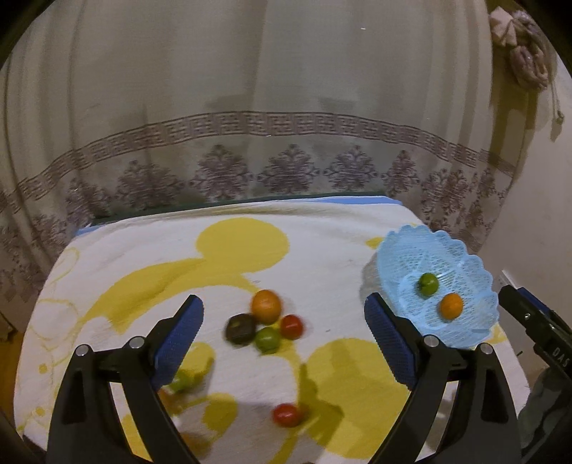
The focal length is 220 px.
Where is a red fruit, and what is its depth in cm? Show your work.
Position in the image: (291, 326)
Opposite edges: (279, 327), (304, 327)
Size in pixels = 304 - 279 = 25 px
True size ≈ 2.7 cm
Distance = focal length · true size / size in pixels = 220 · 2.7 / 25 = 23.8 cm
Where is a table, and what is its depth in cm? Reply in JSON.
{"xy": [322, 243], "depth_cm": 35.8}
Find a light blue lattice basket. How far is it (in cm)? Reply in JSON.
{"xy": [462, 328], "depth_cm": 20.9}
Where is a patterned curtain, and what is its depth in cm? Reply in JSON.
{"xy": [286, 107], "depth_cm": 36.9}
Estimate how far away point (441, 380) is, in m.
0.04
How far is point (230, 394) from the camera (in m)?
0.18
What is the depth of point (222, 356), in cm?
21.2
